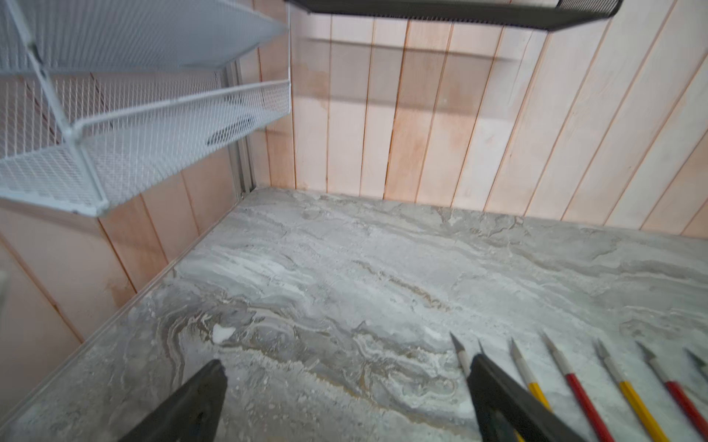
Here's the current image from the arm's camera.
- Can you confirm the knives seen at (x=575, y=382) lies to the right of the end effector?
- Yes
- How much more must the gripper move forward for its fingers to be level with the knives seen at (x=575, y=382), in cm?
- 6.9 cm
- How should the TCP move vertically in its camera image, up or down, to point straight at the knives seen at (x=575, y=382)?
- Down
